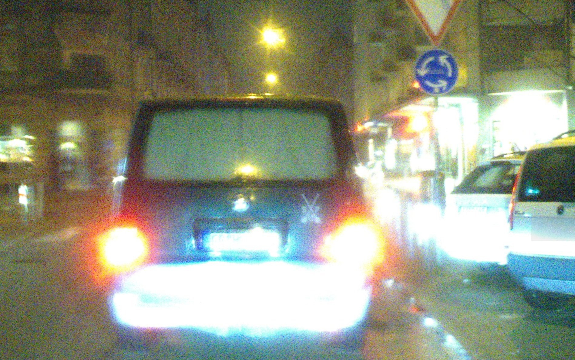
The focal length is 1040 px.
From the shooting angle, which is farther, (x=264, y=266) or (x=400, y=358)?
(x=400, y=358)

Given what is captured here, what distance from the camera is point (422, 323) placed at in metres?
9.52

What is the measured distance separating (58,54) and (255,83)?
4156 centimetres

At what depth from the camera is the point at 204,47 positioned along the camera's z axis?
22.3ft

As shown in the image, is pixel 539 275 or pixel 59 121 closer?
pixel 539 275

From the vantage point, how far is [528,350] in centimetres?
803

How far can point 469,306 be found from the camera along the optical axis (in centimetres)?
1053

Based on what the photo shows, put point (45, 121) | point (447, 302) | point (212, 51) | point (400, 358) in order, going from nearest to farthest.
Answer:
point (212, 51) → point (400, 358) → point (447, 302) → point (45, 121)

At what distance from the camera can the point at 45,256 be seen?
608 inches

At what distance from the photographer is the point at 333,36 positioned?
43.8 ft

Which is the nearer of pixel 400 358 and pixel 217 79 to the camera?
pixel 217 79

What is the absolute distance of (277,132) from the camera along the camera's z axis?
7113 mm

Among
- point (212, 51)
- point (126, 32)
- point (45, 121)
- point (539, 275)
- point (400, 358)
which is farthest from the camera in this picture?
point (126, 32)

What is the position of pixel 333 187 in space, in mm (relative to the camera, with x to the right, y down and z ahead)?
(307, 49, 7004)

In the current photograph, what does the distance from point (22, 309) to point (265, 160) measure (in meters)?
4.25

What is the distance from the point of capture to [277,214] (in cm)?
698

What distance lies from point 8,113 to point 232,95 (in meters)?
41.7

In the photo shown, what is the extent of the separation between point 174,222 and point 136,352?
0.90 meters

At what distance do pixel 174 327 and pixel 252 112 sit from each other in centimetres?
152

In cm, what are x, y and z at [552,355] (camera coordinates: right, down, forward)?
(202, 133, 796)

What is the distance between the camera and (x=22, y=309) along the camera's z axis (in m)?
10.3

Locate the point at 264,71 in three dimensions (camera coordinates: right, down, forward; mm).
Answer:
(-154, -726, 6996)

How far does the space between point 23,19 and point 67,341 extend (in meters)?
40.4
